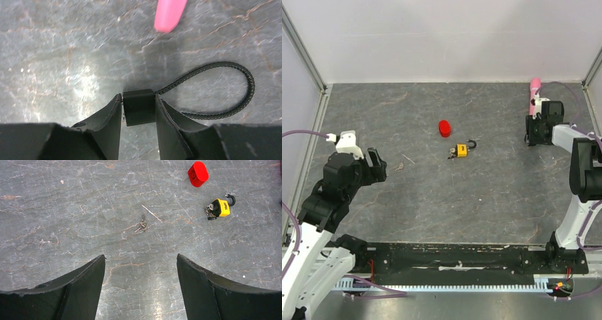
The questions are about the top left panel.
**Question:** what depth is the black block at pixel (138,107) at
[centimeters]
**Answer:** approx. 14.5 centimetres

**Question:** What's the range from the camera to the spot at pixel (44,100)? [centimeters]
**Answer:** approx. 16.6 centimetres

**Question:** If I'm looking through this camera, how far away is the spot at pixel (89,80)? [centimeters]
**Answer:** approx. 15.8 centimetres

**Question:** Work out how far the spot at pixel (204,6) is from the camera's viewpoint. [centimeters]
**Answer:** approx. 13.8 centimetres

